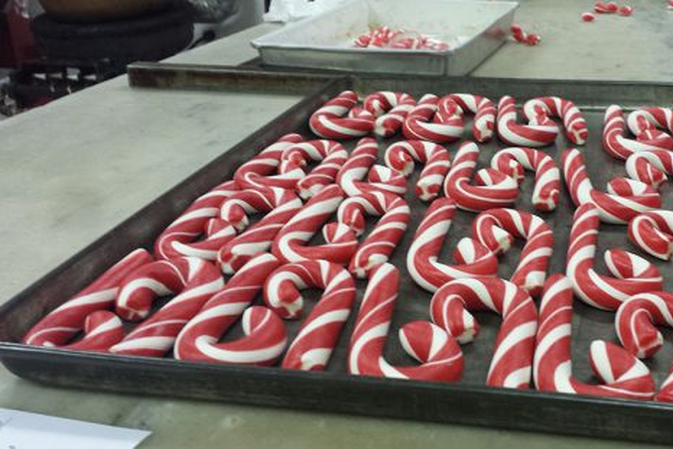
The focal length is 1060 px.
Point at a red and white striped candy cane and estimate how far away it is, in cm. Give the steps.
Pixel: (85, 308)
Opposite edges: (36, 345), (148, 253)
Size in the image = √((148 − 36)² + (345 − 253)²) = 145 px
Physical size ≈ 9.5 cm
Distance = focal length × physical size / size in the image = 1060 × 9.5 / 145 = 69.4 cm
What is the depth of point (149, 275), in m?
0.722
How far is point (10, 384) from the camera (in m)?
0.662
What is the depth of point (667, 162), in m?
0.896
